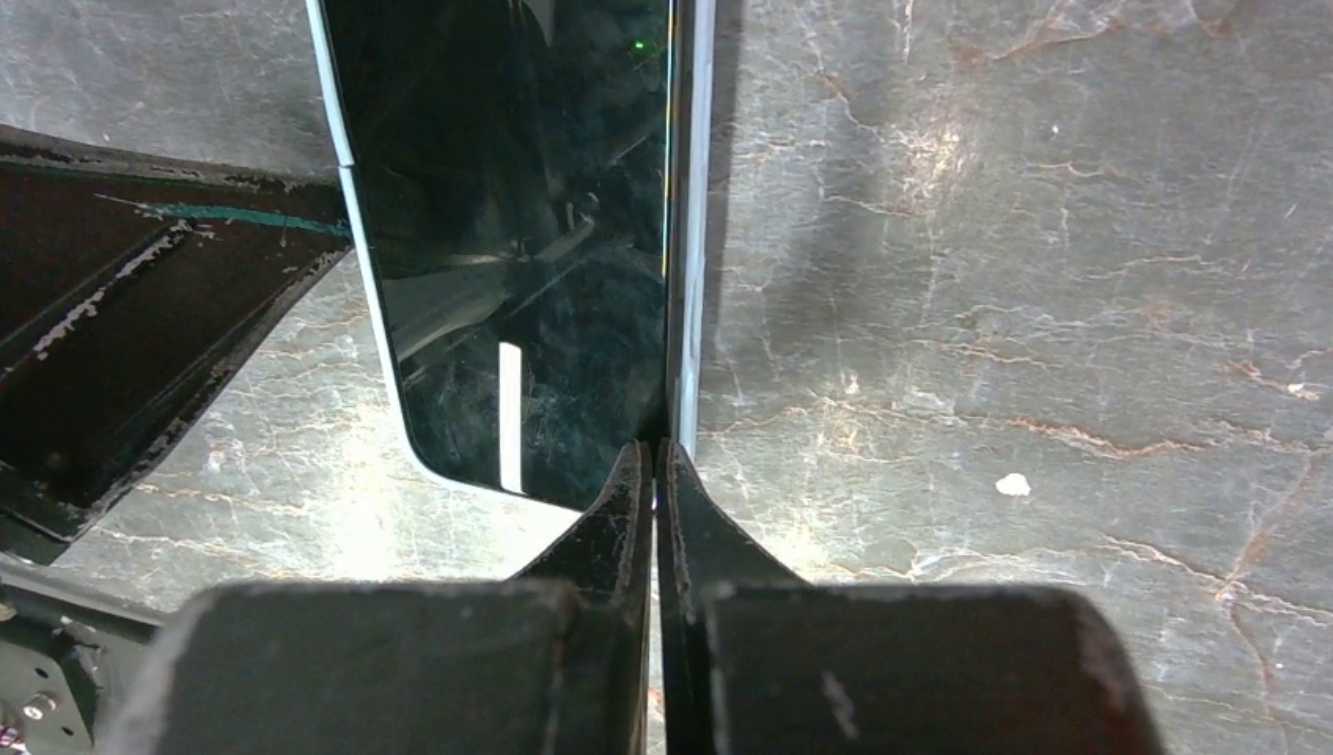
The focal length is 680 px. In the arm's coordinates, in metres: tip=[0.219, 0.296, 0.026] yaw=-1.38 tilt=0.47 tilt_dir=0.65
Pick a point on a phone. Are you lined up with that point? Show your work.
Phone: at (516, 126)
Where the gripper would land: (672, 416)
Error right in the image: about -0.026 m
Error up in the image: about 0.068 m
Image right, in the arm's axes = (cos(yaw), sin(yaw)) = (cos(-1.38), sin(-1.38)) = (0.190, -0.982)
Image up, in the arm's axes = (-sin(yaw), cos(yaw)) = (0.982, 0.190)
Move = error right * image right + error up * image up = -0.026 * (0.190, -0.982) + 0.068 * (0.982, 0.190) = (0.062, 0.038) m
New position = tip + move = (0.219, 0.296) + (0.062, 0.038) = (0.281, 0.334) m
Distance to move = sqrt(0.062^2 + 0.038^2) = 0.073 m
Lined up (within 0.02 m)? 0.073 >= 0.02, so no
